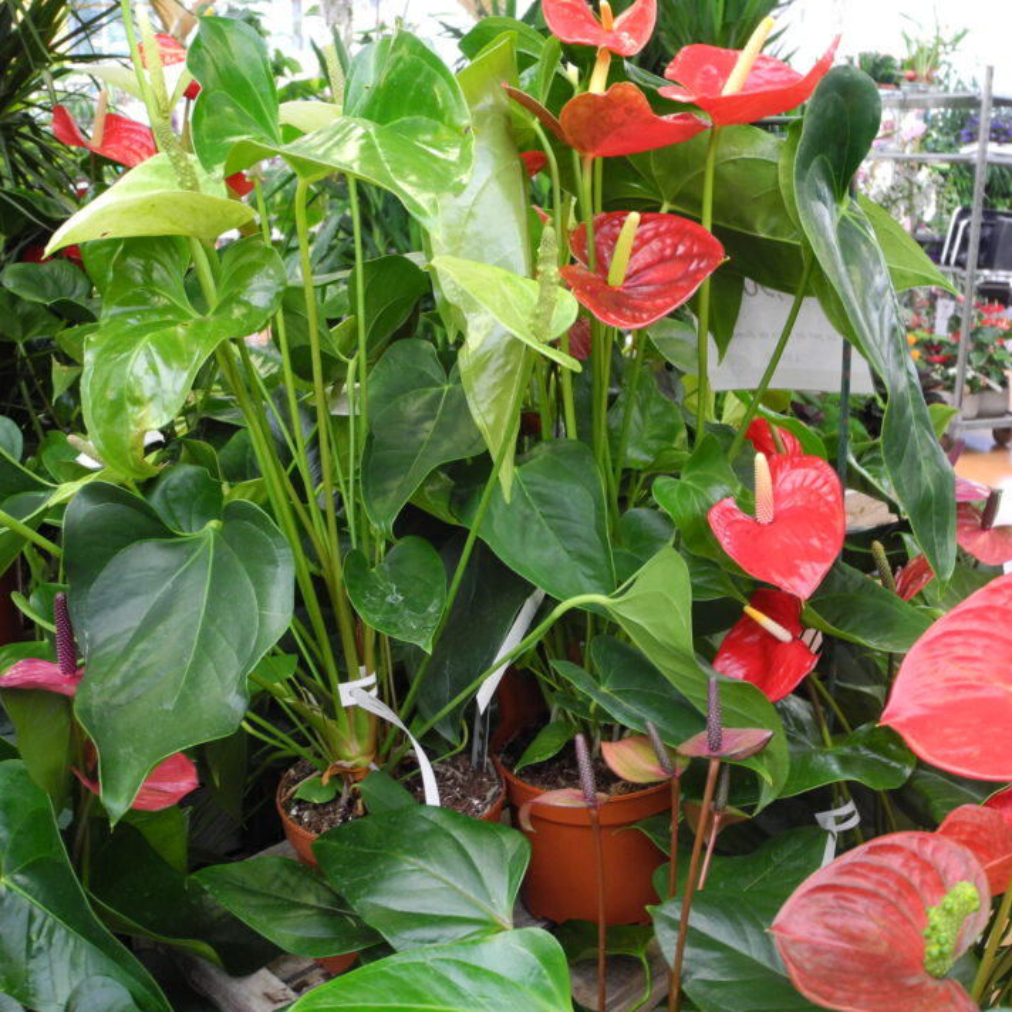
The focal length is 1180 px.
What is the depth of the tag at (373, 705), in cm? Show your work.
Edge pixels: (351, 680), (435, 807)
Real size ~ 11.9 cm
Size in the image = sqrt((435 - 351)**2 + (807 - 680)**2) = 152 px
Distance = focal length * real size / size in the image = 1180 * 11.9 / 152 = 92.4 cm
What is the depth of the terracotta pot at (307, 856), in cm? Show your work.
Edge pixels: (275, 806), (504, 806)
Real size ~ 18.3 cm
Size in the image = 504 - 275 = 229 px
Distance = focal length * real size / size in the image = 1180 * 18.3 / 229 = 94.3 cm
